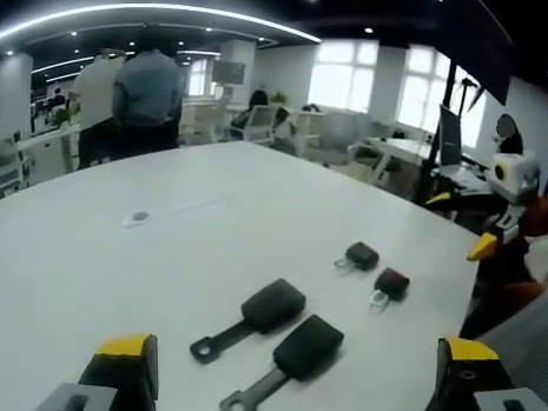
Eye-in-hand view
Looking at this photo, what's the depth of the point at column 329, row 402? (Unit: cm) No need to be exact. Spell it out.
Nineteen centimetres

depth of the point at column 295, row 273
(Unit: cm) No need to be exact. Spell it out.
Thirty-nine centimetres

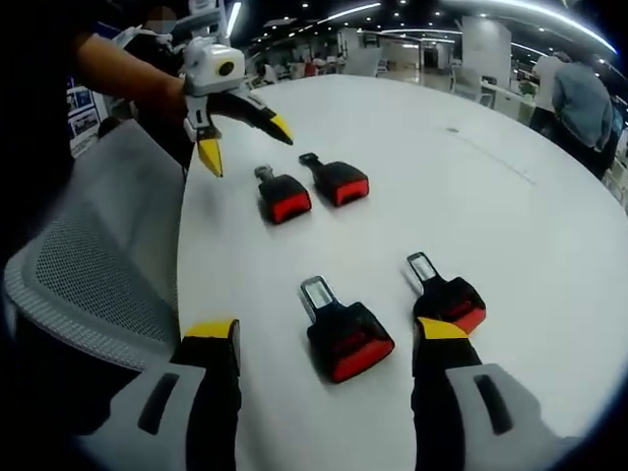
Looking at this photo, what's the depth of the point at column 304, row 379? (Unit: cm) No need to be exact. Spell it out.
Thirteen centimetres

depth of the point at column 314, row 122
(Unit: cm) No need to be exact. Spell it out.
Fifty-one centimetres

